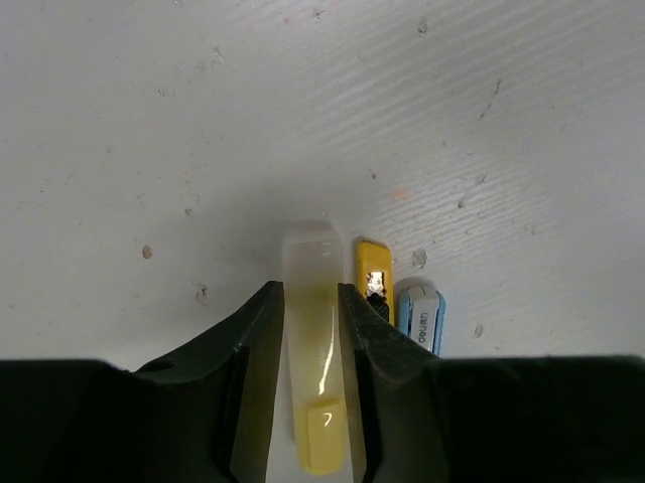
pixel (625,345) camera distance = 17.6 centimeters
nearer of pixel (408,276) and pixel (498,108) = Pixel (498,108)
distance camera to pixel (488,73) = 13.3 centimeters
